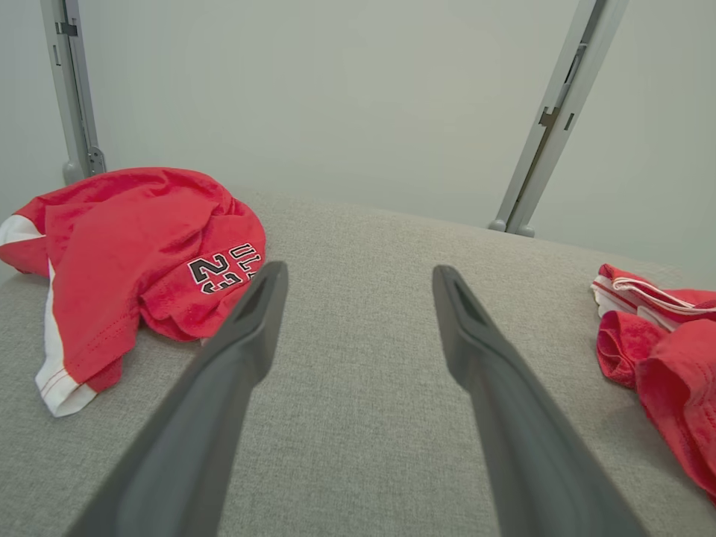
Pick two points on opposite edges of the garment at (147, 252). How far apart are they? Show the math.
True size: about 17.9 cm
Endpoints: (44, 311), (239, 201)
Size in the image = sqrt((239 - 44)^2 + (311 - 201)^2) = 224 px
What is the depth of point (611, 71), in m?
0.679
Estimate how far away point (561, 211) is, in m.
0.826
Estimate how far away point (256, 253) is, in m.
0.319
